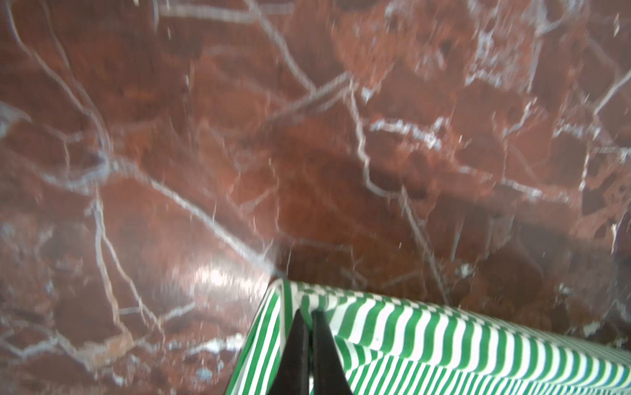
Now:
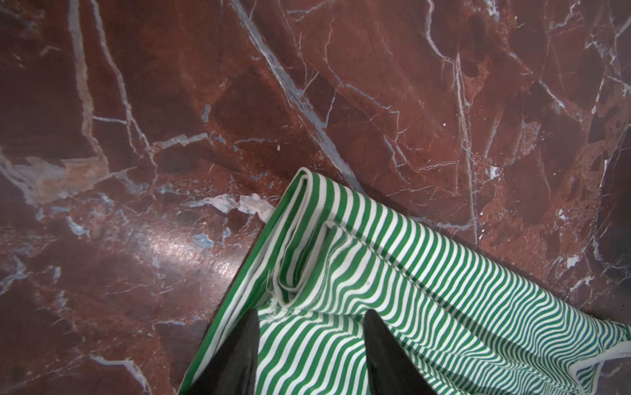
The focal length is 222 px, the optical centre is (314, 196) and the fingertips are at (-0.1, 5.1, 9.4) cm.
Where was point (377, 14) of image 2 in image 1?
[316, 184]
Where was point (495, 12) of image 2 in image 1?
[435, 141]
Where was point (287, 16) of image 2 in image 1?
[241, 210]
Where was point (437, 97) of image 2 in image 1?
[387, 226]
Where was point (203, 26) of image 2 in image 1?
[180, 236]
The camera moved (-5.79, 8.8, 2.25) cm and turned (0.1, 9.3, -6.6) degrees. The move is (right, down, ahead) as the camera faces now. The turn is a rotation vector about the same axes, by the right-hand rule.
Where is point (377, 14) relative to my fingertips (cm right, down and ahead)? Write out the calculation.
In image 1: (316, 184)
Lens distortion: small
With the camera's turn undone = (316, 184) rotated by (-0.1, -9.3, 6.6) degrees = (281, 182)
Parallax in y = 182 - 14 = 168 px
Pixels from centre = 182 - 196 = -14 px
Depth = (focal length * move down - pixels from centre * move ahead) / parallax = (222 * 8.8 - (-14) * 2.25) / 168 = (1953.6 - (-31.5)) / 168 = 1985.1 / 168 = 11.8 cm
Right of the camera ≈ 3.3 cm
Down from the camera ≈ -9.1 cm
From the fingertips = (right, down, depth) - fingertips = (3.3, -9.1, 11.8) - (-0.1, 5.1, 9.4) = (3.4, -14.2, 2.4) cm
Between the fingers? no
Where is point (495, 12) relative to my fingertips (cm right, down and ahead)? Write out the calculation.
In image 1: (435, 141)
Lens distortion: small
With the camera's turn undone = (435, 141) rotated by (-0.1, -9.3, 6.6) degrees = (397, 157)
Parallax in y = 157 - 12 = 145 px
Pixels from centre = 157 - 196 = -39 px
Depth = (focal length * move down - pixels from centre * move ahead) / parallax = (222 * 8.8 - (-39) * 2.25) / 145 = (1953.6 - (-87.75)) / 145 = 2041.35 / 145 = 14.1 cm
Right of the camera ≈ 11.6 cm
Down from the camera ≈ -11.0 cm
From the fingertips = (right, down, depth) - fingertips = (11.6, -11.0, 14.1) - (-0.1, 5.1, 9.4) = (11.7, -16.1, 4.7) cm
Between the fingers? no
